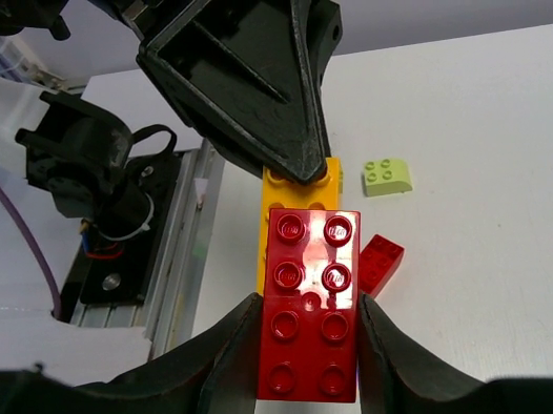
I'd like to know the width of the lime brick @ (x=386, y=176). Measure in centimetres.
4.9 centimetres

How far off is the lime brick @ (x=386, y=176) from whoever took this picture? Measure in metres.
0.416 metres

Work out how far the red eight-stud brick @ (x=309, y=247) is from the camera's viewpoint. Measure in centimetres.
13.9 centimetres

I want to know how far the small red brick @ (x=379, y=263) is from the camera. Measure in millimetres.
369 millimetres

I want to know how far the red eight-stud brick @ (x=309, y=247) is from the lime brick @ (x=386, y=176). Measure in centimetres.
29.5 centimetres

